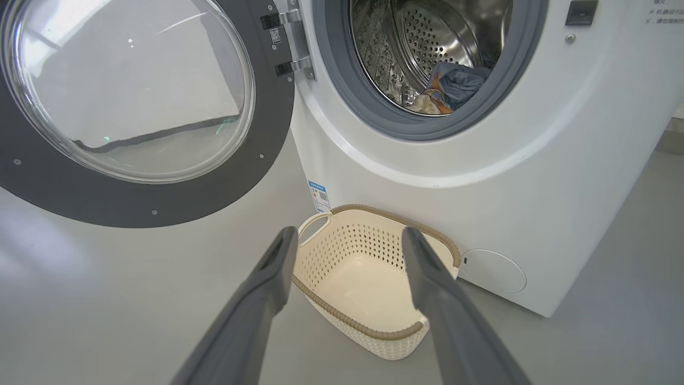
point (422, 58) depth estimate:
58.1 centimetres
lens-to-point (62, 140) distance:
29.6 centimetres
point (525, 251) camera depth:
35.2 centimetres
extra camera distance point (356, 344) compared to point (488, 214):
6.3 centimetres
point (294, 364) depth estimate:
41.3 centimetres
